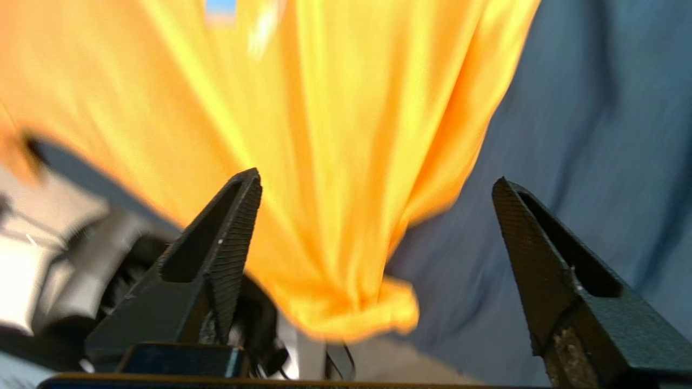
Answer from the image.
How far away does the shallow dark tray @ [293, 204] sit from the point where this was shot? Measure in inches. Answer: not found
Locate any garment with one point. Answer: [357, 313]
